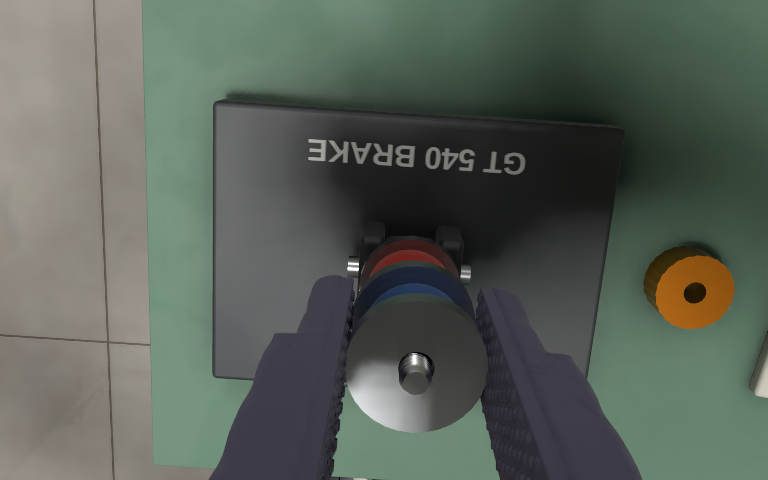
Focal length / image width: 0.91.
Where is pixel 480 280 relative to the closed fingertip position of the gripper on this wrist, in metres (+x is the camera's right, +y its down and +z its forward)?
(0.028, -0.008, 0.062)

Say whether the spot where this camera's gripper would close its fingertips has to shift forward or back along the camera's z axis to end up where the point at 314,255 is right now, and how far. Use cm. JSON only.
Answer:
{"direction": "forward", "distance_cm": 6.1}

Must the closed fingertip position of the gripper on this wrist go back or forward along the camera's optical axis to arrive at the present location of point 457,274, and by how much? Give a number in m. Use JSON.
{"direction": "forward", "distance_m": 0.028}

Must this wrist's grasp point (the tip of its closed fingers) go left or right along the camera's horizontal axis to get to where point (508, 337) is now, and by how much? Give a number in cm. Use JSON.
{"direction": "right", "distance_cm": 2.1}

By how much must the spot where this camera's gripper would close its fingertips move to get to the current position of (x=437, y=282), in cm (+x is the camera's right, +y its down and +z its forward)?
(0.7, -1.2, -0.7)

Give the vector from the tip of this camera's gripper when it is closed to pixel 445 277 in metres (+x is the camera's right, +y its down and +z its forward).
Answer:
(0.009, -0.013, -0.008)

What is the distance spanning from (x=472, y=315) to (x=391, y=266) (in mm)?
27

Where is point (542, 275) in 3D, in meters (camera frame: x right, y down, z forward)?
(0.060, 0.014, 0.268)

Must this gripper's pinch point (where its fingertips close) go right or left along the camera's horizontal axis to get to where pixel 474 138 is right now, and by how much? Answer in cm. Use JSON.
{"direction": "right", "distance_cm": 2.4}

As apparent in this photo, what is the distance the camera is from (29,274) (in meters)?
1.18

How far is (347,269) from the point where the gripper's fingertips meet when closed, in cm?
6.7

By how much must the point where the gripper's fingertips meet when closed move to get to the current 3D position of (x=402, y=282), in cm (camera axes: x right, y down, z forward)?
(-0.3, -1.2, -0.7)

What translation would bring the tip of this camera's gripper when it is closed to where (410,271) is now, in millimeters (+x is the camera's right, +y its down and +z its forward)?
(-1, -15, -8)

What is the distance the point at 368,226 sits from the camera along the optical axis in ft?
0.83

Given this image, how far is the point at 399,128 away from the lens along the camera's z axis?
10.01 inches

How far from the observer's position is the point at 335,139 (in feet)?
0.84

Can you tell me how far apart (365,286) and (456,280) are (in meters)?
0.03

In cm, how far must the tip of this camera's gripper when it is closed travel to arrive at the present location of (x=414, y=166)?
7.2

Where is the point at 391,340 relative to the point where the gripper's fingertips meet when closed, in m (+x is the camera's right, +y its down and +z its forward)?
(-0.007, 0.001, -0.033)
